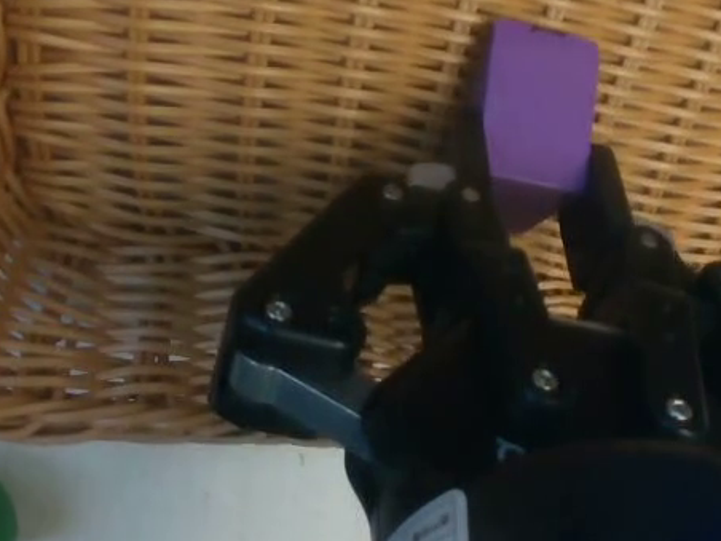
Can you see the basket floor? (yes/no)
Yes
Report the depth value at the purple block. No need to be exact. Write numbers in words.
Twenty-three centimetres
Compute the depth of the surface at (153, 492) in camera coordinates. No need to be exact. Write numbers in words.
Thirty-three centimetres
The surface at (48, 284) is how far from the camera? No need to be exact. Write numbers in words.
Twenty-six centimetres
